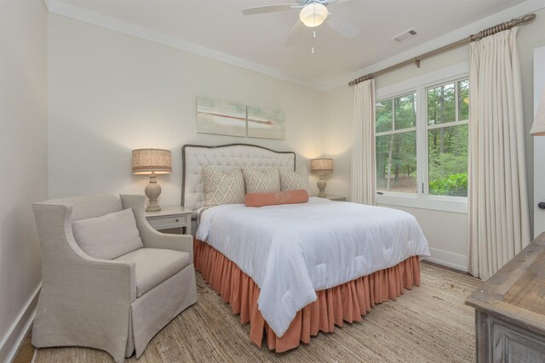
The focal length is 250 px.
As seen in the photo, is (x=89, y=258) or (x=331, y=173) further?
(x=331, y=173)

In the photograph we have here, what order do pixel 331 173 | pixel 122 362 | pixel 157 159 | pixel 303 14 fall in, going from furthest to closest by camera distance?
pixel 331 173, pixel 157 159, pixel 303 14, pixel 122 362

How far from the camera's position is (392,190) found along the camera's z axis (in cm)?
375

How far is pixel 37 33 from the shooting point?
2156 millimetres

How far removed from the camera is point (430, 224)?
10.5 ft

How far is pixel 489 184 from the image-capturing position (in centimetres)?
259

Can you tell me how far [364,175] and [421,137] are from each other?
3.04 feet

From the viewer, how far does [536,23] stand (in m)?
2.37

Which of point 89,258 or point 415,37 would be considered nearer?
point 89,258

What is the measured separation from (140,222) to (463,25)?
13.3 feet

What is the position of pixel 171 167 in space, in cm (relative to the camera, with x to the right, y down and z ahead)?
(-120, -16, 292)

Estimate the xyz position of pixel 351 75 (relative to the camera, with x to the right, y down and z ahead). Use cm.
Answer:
(134, -180, 416)

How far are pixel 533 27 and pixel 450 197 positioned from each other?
1.87 m

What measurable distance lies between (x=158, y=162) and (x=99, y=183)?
70 centimetres

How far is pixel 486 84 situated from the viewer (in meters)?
2.62

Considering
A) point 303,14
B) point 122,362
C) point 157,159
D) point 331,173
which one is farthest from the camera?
point 331,173

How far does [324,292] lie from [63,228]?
1.76 m

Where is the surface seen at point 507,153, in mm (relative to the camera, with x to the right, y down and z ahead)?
(2367, -283, 2473)

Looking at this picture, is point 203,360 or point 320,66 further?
point 320,66

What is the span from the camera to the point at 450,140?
3090 millimetres

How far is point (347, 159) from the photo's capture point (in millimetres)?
4266

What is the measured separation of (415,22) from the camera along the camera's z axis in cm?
279

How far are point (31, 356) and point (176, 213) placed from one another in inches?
55.0
